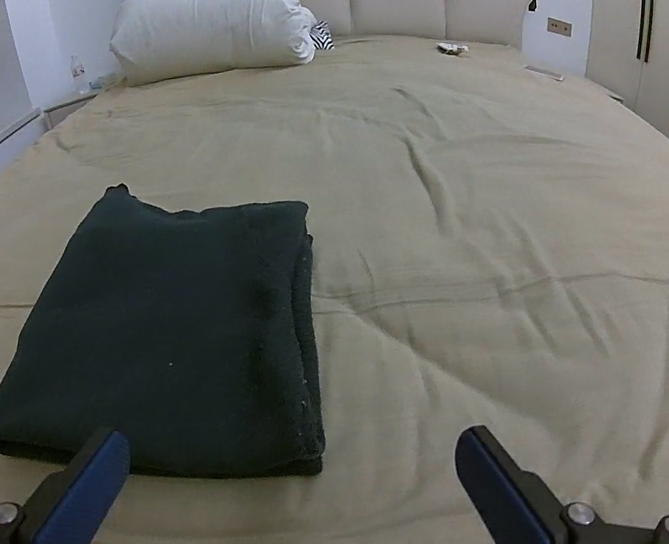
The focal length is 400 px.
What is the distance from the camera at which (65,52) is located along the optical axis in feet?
5.078

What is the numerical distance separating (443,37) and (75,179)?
189.1 cm

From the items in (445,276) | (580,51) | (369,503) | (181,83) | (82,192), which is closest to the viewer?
(369,503)

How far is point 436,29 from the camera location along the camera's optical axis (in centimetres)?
174.5

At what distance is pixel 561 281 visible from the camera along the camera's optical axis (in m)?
0.395

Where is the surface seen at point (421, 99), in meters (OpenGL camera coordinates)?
(0.210, 0.406, -0.865)

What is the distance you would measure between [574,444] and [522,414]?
5.4 cm

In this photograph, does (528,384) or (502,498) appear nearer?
(502,498)

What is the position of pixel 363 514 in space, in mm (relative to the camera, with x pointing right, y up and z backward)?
(22, -153, -221)

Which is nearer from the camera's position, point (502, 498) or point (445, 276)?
point (502, 498)

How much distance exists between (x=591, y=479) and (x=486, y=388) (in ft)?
0.392

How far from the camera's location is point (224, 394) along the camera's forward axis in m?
0.263

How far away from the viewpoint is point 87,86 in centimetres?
154.3

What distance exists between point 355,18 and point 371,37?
15.1 cm

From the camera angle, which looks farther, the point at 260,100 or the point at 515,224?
the point at 260,100

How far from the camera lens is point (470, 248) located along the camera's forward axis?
434 mm

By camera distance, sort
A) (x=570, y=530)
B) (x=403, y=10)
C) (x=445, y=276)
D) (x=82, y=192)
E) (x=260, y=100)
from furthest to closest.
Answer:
(x=403, y=10), (x=260, y=100), (x=82, y=192), (x=445, y=276), (x=570, y=530)

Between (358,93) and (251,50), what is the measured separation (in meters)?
0.450

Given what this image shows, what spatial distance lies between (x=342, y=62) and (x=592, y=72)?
2107 millimetres

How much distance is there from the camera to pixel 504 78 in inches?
45.80

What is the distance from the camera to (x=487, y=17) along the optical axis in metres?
1.735

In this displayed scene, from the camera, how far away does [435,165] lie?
589 mm

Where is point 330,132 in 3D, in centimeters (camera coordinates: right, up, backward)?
(-0.2, 25.0, -68.6)
